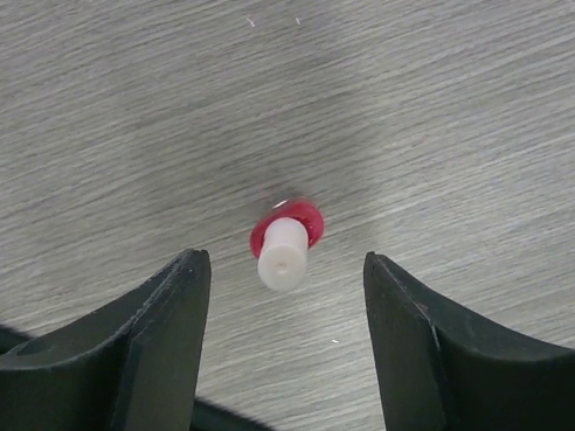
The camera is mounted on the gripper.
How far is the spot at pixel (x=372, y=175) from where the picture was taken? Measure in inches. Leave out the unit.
8.5
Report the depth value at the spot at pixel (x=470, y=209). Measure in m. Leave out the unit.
0.216
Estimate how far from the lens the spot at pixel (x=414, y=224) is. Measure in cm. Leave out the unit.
21.8
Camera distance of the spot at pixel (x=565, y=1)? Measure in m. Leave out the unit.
0.201
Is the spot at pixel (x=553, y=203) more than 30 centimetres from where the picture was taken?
Nope.
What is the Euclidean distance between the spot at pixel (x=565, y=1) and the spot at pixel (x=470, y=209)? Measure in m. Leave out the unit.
0.103
